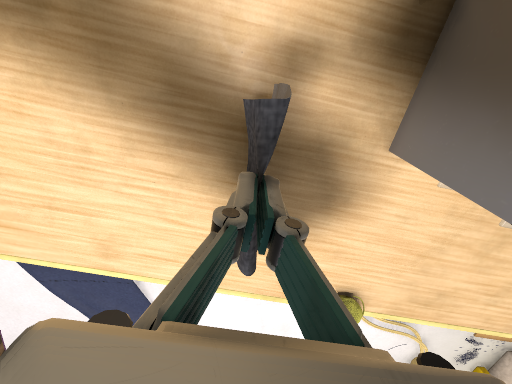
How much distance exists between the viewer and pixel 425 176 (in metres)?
0.281

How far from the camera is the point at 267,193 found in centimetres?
15.5

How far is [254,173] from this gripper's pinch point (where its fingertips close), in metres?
0.019

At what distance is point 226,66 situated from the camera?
0.768 ft

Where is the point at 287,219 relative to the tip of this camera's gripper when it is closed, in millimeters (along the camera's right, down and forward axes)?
(15, 9, -44)

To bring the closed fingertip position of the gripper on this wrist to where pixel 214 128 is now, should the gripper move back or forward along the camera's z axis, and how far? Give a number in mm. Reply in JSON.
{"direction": "forward", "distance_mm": 85}

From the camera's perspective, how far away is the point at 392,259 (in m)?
0.330

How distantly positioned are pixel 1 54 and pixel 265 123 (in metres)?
0.257

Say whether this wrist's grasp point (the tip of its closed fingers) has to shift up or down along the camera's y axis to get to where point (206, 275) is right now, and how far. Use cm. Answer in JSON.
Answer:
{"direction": "down", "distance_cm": 2.4}

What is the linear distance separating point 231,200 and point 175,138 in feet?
0.469

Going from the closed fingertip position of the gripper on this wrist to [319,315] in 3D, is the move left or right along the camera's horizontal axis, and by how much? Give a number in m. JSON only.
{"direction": "right", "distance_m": 0.022}

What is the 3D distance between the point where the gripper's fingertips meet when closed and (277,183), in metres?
0.017

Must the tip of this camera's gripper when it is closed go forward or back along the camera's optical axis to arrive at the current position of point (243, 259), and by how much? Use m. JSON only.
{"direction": "forward", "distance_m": 0.021}

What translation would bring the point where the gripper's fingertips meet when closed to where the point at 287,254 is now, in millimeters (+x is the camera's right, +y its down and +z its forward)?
(14, 23, -55)

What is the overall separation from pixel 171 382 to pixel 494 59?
24.1 centimetres

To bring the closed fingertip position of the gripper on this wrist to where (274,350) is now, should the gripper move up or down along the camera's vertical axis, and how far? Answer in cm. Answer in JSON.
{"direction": "down", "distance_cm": 2.6}

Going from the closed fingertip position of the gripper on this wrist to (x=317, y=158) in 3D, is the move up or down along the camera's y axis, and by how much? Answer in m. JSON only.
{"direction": "up", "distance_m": 0.040}

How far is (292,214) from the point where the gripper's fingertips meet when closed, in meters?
0.136

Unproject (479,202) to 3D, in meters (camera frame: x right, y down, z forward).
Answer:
(0.138, 0.006, 0.159)

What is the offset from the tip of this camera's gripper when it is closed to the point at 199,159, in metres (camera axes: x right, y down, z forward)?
(-0.060, -0.039, 0.099)
